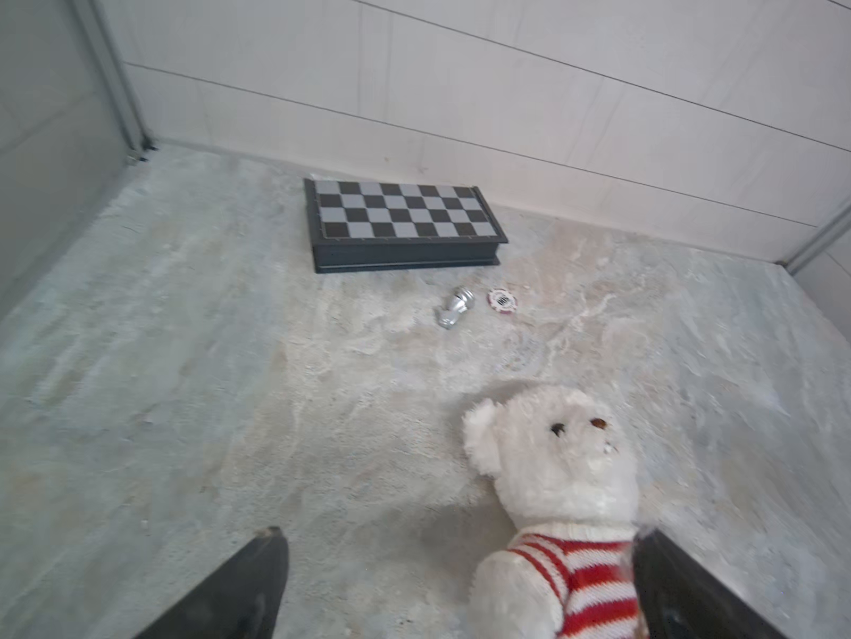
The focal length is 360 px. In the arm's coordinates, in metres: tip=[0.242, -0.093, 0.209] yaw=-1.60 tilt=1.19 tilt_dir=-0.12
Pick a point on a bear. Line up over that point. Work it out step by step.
Bear: pixel (556, 470)
Spot straight below the gripper: (390, 625)
Offset right in the picture ≈ 0.106 m
Offset up in the picture ≈ 0.080 m
Picture right, in the arm's axes = (cos(yaw), sin(yaw)) = (cos(-1.60), sin(-1.60)) = (-0.029, -1.000)
Picture up, in the arm's axes = (-sin(yaw), cos(yaw)) = (1.000, -0.029)
Move = offset right × picture right + offset up × picture up = 0.106 × (-0.029, -1.000) + 0.080 × (1.000, -0.029) = (0.077, -0.108) m
Target = tip + move = (0.242, -0.093) + (0.077, -0.108) = (0.319, -0.201) m
Length of the move = √(0.077² + (-0.108)²) = 0.133 m
Lined up already (within 0.02 m)? 0.133 ≥ 0.02, so no
